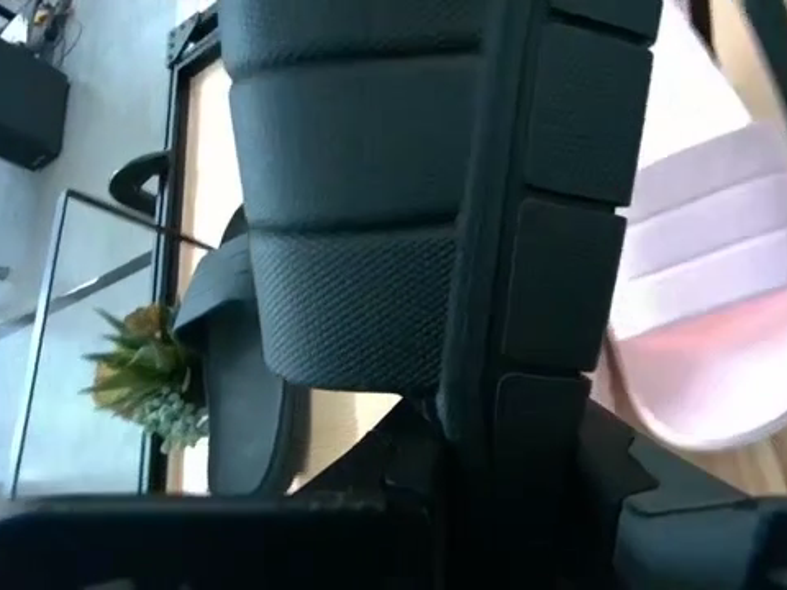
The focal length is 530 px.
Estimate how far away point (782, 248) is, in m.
0.213
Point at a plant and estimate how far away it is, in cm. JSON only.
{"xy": [143, 390], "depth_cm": 42.1}
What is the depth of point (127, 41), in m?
3.082
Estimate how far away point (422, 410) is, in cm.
8.0
